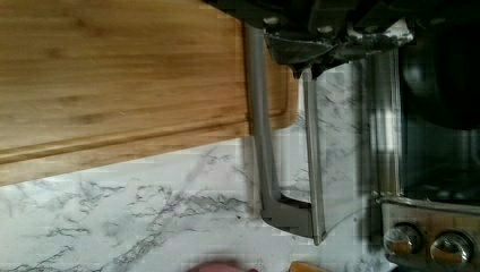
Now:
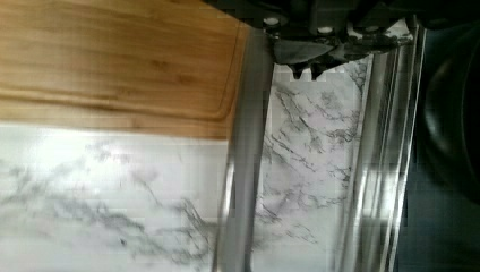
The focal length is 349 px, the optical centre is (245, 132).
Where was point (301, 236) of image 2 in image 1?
[340, 178]
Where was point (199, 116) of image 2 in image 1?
[272, 114]
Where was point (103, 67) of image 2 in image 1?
[209, 96]
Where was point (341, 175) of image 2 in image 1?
[354, 129]
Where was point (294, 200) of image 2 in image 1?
[332, 155]
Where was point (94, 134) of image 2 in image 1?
[204, 146]
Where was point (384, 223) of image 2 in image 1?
[396, 155]
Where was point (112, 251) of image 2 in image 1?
[234, 225]
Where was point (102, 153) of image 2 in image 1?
[212, 158]
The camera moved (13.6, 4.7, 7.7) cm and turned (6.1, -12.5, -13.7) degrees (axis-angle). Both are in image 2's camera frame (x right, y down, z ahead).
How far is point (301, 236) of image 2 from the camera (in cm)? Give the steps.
Same point in image 1: (340, 178)
Lens distortion: small
With the camera's turn undone = (340, 178) rotated by (-6.1, 12.5, 13.7) degrees = (411, 256)
Parallax in x = 411 − 301 = 110 px
Pixels from centre = 411 − 245 = 166 px
Depth = (focal length × move right − pixels from centre × move ahead) / parallax = (349 × 13.6 − 166 × 7.7) / 110 = (4746.4 − 1278.2) / 110 = 3468.2 / 110 = 31.5 cm
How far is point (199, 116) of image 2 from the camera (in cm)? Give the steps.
Same point in image 1: (272, 114)
Lens distortion: small
With the camera's turn undone = (272, 114) rotated by (-6.1, 12.5, 13.7) degrees = (350, 168)
Parallax in x = 350 − 199 = 151 px
Pixels from centre = 350 − 245 = 105 px
Depth = (focal length × move right − pixels from centre × move ahead) / parallax = (349 × 13.6 − 105 × 7.7) / 151 = (4746.4 − 808.5) / 151 = 3937.9 / 151 = 26.1 cm
